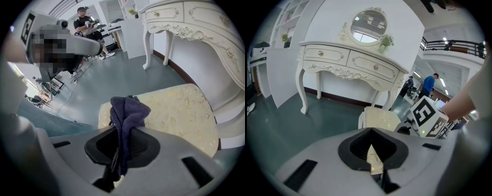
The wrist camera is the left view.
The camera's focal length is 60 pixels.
(1) Which is nearest the camera out of the point at (x=141, y=110) and the point at (x=79, y=115)?
Solution: the point at (x=141, y=110)
(2) I want to know how far the dark cloth at (x=128, y=113) is from the point at (x=107, y=64). Report lengths in cm.
Solution: 148.8 cm
(3) Work out how far the point at (x=141, y=110) is from the point at (x=90, y=60). Report lengths in cm.
Solution: 284.6 cm
(4) What's the spatial distance between the point at (x=77, y=128) and the point at (x=102, y=72)? Report lengths in cm.
Solution: 110.9 cm
